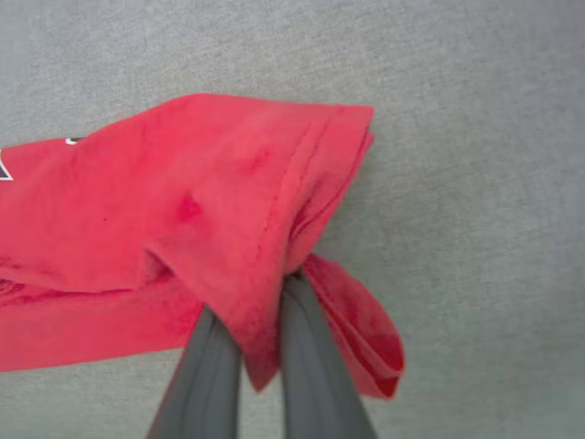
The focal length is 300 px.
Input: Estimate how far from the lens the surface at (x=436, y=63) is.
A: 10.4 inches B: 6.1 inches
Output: B
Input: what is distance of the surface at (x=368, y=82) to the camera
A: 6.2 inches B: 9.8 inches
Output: A
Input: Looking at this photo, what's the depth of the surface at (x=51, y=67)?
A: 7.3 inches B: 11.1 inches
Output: A
